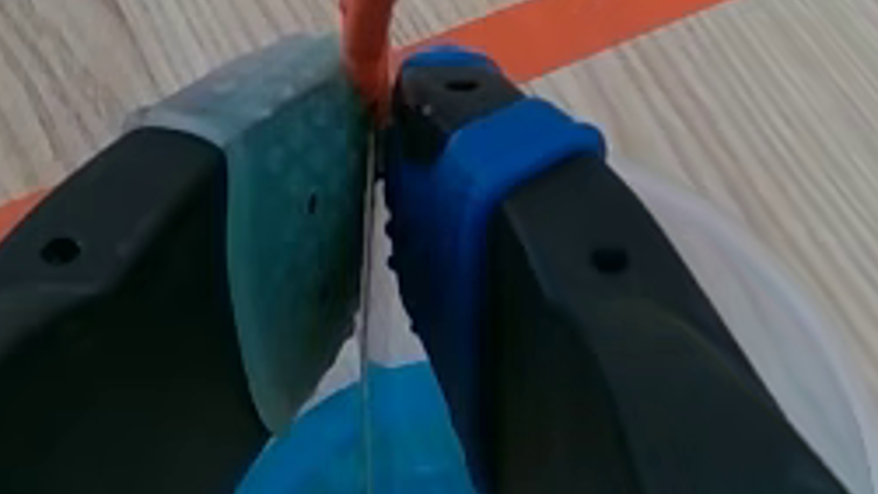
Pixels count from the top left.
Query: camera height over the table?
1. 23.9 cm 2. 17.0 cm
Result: 1
